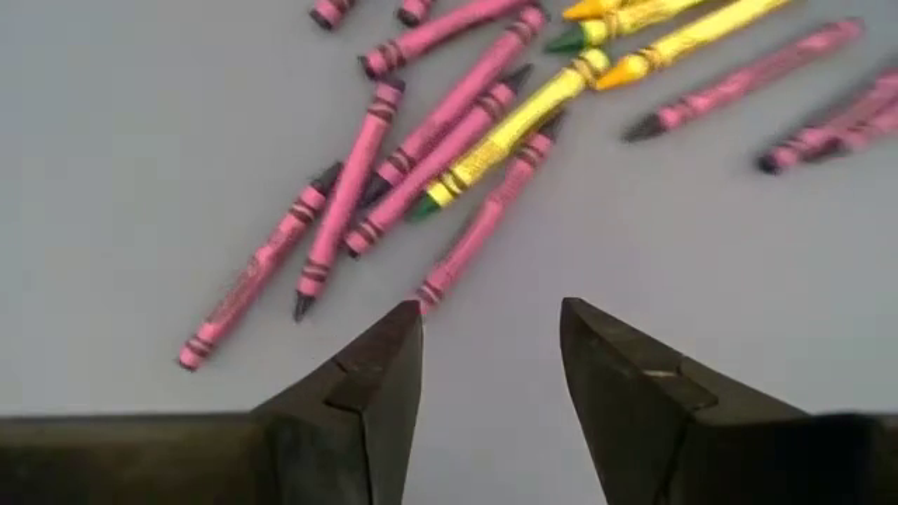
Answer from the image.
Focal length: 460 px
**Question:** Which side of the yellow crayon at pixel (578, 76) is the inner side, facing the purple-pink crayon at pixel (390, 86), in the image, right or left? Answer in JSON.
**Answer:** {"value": "left"}

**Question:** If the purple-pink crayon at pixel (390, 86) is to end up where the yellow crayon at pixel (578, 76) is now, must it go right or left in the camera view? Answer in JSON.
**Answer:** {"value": "right"}

